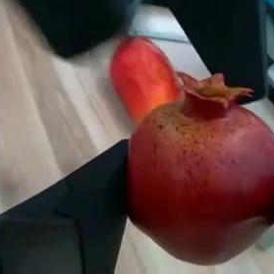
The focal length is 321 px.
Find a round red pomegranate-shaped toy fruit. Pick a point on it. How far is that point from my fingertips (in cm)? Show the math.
Where the fingertips would meet: at (200, 154), depth ≈ 10.9 cm
Round red pomegranate-shaped toy fruit: at (204, 178), depth ≈ 7.5 cm
Ahead = object depth - fingertip depth = 7.5 - 10.9 = -3.4 cm
Right of the fingertips ≈ -0.2 cm
Down from the fingertips ≈ 0.0 cm
Straight-line distance = √(ahead² + right² + down²) = √((-3.4)² + (-0.2)² + 0.0²) = 3.4 cm
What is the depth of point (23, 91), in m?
0.269
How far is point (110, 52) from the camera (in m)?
0.374
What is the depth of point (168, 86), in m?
0.293
